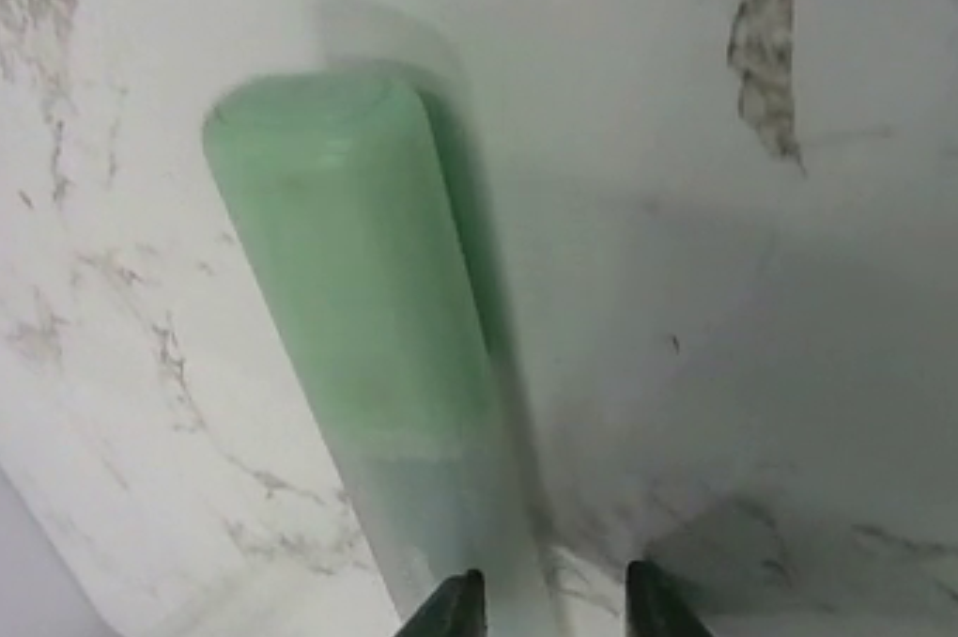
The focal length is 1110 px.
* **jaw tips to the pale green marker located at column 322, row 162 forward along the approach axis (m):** 0.01
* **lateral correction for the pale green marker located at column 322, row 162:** left
